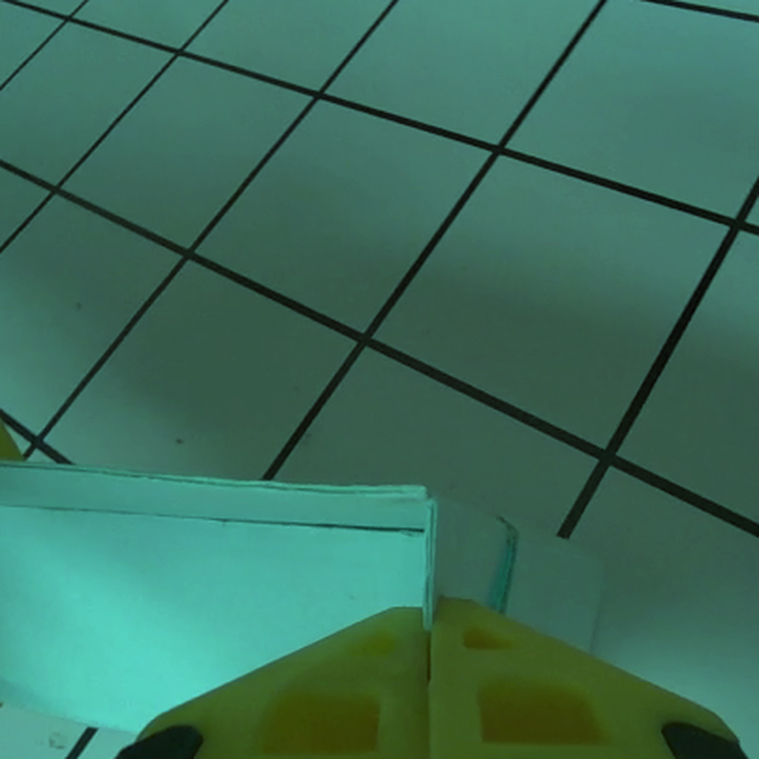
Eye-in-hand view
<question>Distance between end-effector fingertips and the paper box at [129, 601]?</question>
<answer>approx. 6.1 cm</answer>
